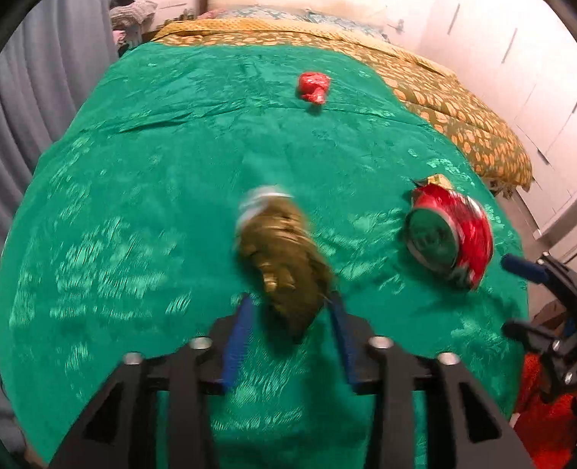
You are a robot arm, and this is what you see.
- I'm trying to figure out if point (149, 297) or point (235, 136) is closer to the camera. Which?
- point (149, 297)
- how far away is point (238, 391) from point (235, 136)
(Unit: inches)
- approximately 9 inches
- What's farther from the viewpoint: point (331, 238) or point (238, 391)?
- point (331, 238)
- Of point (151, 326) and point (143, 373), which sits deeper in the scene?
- point (151, 326)
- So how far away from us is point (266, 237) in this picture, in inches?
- approximately 5 inches
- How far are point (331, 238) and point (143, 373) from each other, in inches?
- approximately 6 inches
